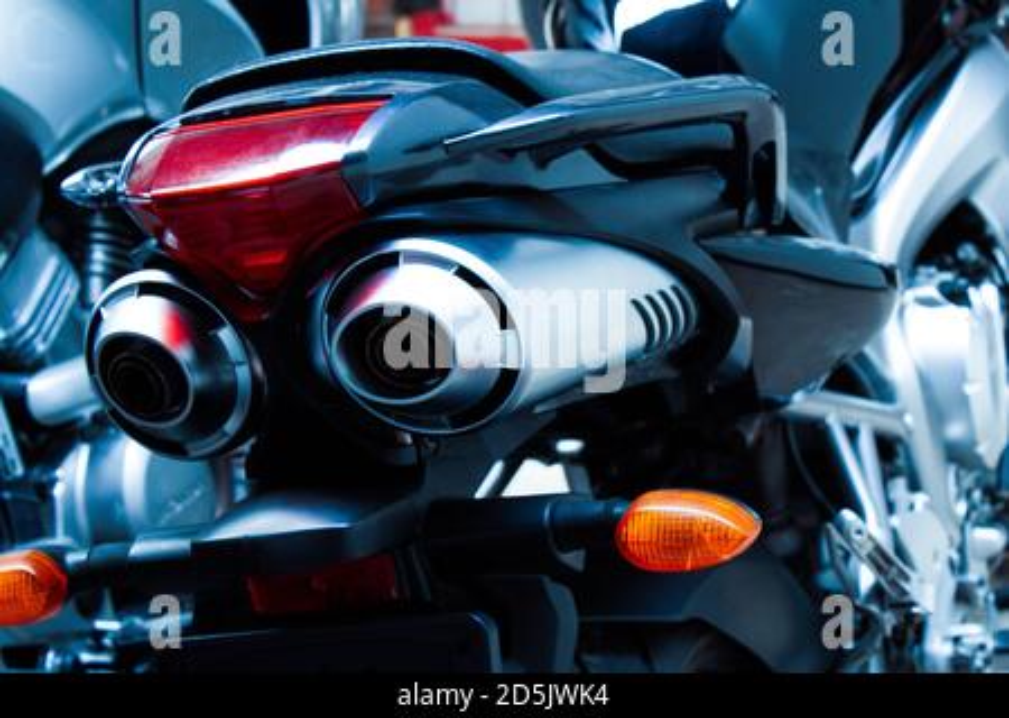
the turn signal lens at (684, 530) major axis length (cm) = 8.6
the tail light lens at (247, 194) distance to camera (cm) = 126.6
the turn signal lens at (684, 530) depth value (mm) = 1299
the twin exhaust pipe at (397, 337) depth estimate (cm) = 124.1
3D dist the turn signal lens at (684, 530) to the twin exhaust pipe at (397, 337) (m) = 0.215
